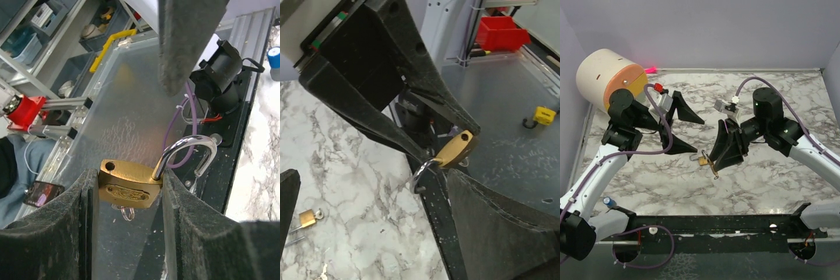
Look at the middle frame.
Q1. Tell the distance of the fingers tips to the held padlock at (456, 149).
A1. roughly 3 inches

